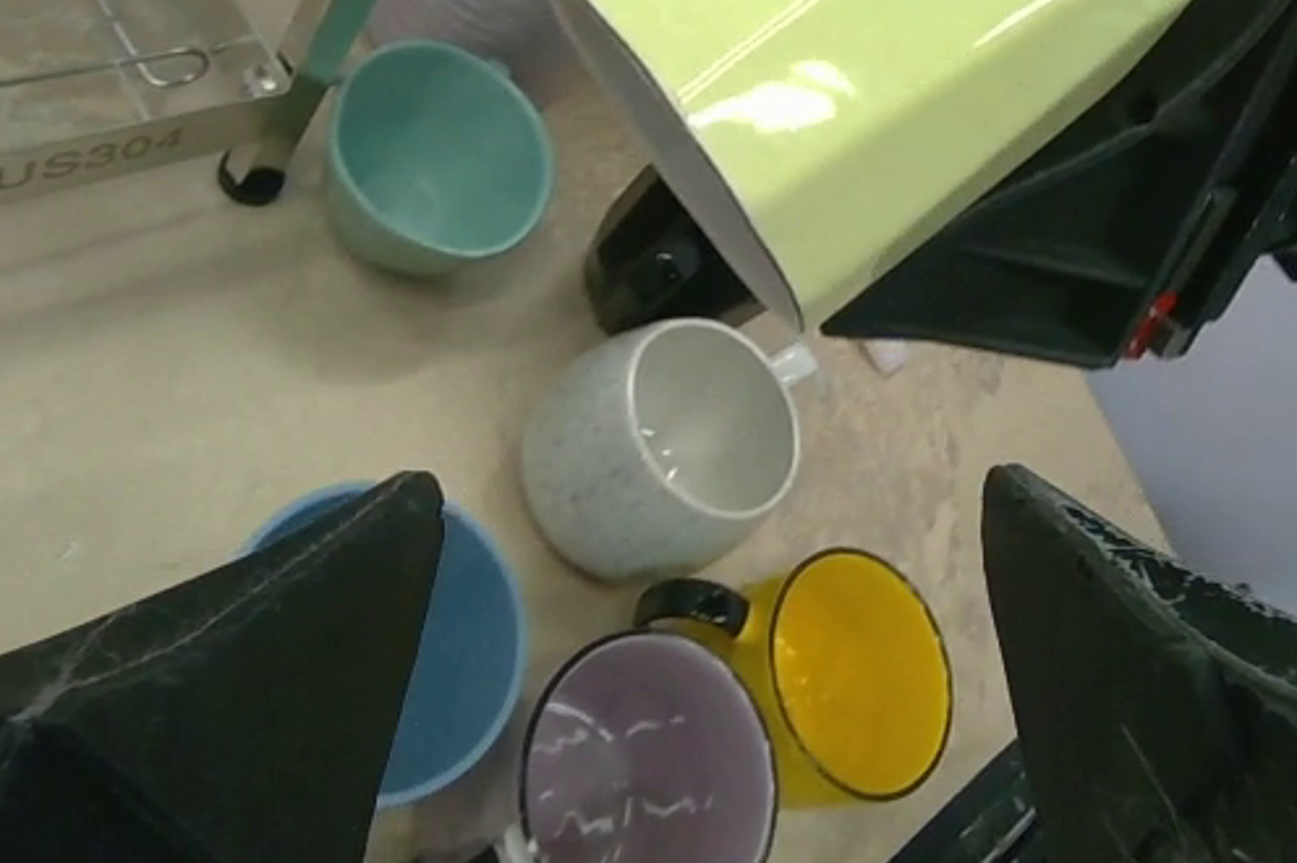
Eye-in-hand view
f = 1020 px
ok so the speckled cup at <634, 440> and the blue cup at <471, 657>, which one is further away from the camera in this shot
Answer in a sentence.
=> Of the speckled cup at <634, 440> and the blue cup at <471, 657>, the one with the larger depth is the speckled cup.
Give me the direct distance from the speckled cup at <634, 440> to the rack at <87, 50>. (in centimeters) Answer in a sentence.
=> The distance of the speckled cup at <634, 440> from the rack at <87, 50> is about 25.1cm.
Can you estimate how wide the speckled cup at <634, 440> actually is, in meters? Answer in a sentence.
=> A grasp on the speckled cup at <634, 440> requires a jaw opening of about 0.106m.
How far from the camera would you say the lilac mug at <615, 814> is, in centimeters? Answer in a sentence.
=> Looking through the camera, the lilac mug at <615, 814> is about 35.7cm away.
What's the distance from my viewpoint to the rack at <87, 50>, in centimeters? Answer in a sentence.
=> Looking through the camera, the rack at <87, 50> is about 37.3cm away.
